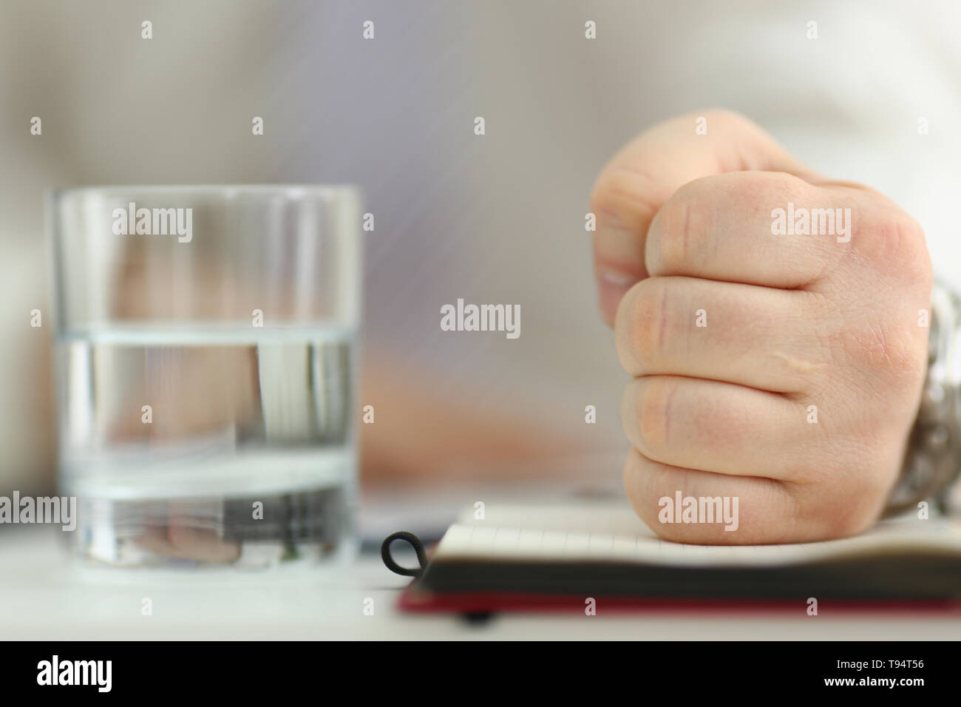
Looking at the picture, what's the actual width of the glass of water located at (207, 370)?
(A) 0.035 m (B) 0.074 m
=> B
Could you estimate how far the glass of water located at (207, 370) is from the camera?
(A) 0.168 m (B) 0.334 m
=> B
